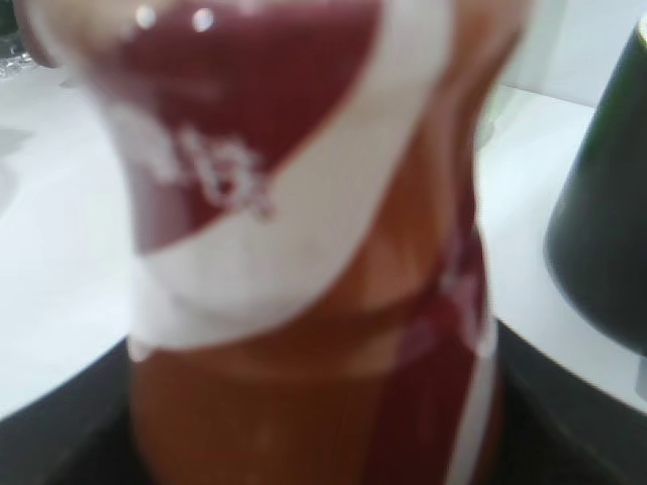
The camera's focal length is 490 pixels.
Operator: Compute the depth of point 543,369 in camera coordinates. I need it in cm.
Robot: 8.4 cm
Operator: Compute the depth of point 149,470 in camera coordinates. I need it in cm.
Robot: 8.7 cm
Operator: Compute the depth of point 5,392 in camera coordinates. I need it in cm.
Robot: 22.4 cm
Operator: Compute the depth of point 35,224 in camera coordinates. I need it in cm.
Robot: 30.8 cm
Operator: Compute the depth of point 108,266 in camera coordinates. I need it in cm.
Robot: 27.1 cm
